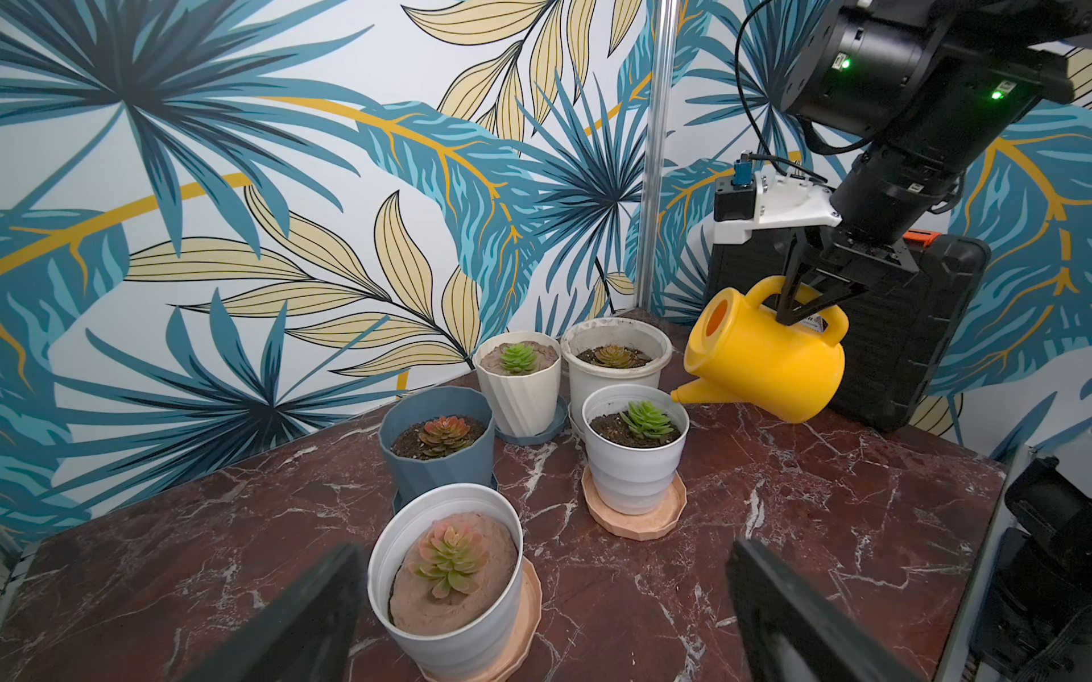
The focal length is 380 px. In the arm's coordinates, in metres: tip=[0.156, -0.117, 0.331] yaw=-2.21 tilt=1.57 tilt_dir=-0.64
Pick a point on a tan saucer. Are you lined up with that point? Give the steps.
Tan saucer: pixel (509, 659)
Where the gripper would land if it went straight down: below the image
Error right in the image ≈ -0.032 m
Error up in the image ≈ 0.130 m
Image right, in the arm's axes = (cos(yaw), sin(yaw)) = (cos(-2.21), sin(-2.21)) = (-0.597, -0.803)
Image up, in the arm's axes = (-sin(yaw), cos(yaw)) = (0.803, -0.597)
Move = error right × image right + error up × image up = -0.032 × (-0.597, -0.803) + 0.130 × (0.803, -0.597) = (0.123, -0.052) m
Target = tip + move = (0.156, -0.117) + (0.123, -0.052) = (0.279, -0.169) m
Distance to move = √(0.123² + (-0.052)²) = 0.134 m
Lined up (within 0.02 m)? 0.134 ≥ 0.02, so no
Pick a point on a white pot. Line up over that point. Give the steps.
White pot: pixel (631, 472)
Where the gripper would land if it went straight down: below the image
Error right in the image ≈ 0.100 m
Error up in the image ≈ 0.264 m
Image right, in the arm's axes = (cos(yaw), sin(yaw)) = (cos(-2.21), sin(-2.21)) = (-0.597, -0.803)
Image up, in the arm's axes = (-sin(yaw), cos(yaw)) = (0.803, -0.597)
Move = error right × image right + error up × image up = 0.100 × (-0.597, -0.803) + 0.264 × (0.803, -0.597) = (0.152, -0.238) m
Target = tip + move = (0.156, -0.117) + (0.152, -0.238) = (0.308, -0.355) m
Distance to move = √(0.152² + (-0.238)²) = 0.282 m
Lined up to begin with (within 0.02 m)? 0.282 ≥ 0.02, so no
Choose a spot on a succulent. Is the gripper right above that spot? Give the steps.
Succulent: pixel (453, 550)
Where the gripper would land if it went straight down: below the image
Error right in the image ≈ -0.079 m
Error up in the image ≈ 0.158 m
Image right, in the arm's axes = (cos(yaw), sin(yaw)) = (cos(-2.21), sin(-2.21)) = (-0.597, -0.803)
Image up, in the arm's axes = (-sin(yaw), cos(yaw)) = (0.803, -0.597)
Move = error right × image right + error up × image up = -0.079 × (-0.597, -0.803) + 0.158 × (0.803, -0.597) = (0.174, -0.031) m
Target = tip + move = (0.156, -0.117) + (0.174, -0.031) = (0.330, -0.148) m
Distance to move = √(0.174² + (-0.031)²) = 0.177 m
Lined up (within 0.02 m)? 0.177 ≥ 0.02, so no
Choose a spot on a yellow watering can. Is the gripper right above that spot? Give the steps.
Yellow watering can: pixel (764, 363)
Where the gripper would land if it went straight down: below the image
Error right in the image ≈ 0.212 m
Error up in the image ≈ 0.257 m
Image right, in the arm's axes = (cos(yaw), sin(yaw)) = (cos(-2.21), sin(-2.21)) = (-0.597, -0.803)
Image up, in the arm's axes = (-sin(yaw), cos(yaw)) = (0.803, -0.597)
Move = error right × image right + error up × image up = 0.212 × (-0.597, -0.803) + 0.257 × (0.803, -0.597) = (0.080, -0.324) m
Target = tip + move = (0.156, -0.117) + (0.080, -0.324) = (0.236, -0.441) m
Distance to move = √(0.080² + (-0.324)²) = 0.334 m
Lined up (within 0.02 m)? 0.334 ≥ 0.02, so no
